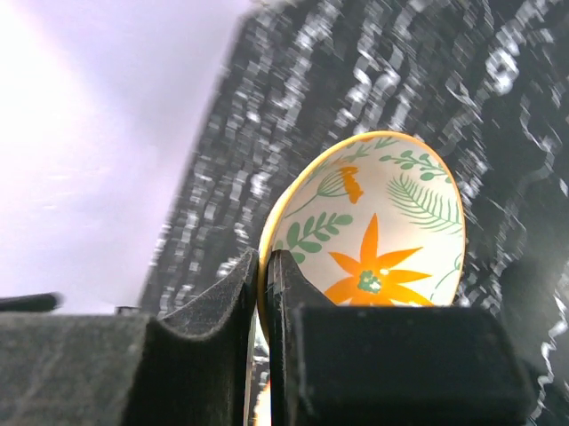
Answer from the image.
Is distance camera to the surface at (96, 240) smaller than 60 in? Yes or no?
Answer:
Yes.
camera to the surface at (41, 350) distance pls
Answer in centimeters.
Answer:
Roughly 3.1 cm from the viewpoint.
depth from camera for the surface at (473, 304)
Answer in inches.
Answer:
Around 11.9 in.
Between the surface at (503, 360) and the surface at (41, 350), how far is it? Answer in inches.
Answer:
Roughly 1.6 in.
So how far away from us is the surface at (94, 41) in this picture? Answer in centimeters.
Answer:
Somewhere near 60.1 cm.
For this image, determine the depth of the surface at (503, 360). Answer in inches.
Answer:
The surface at (503, 360) sits about 1.2 in away.
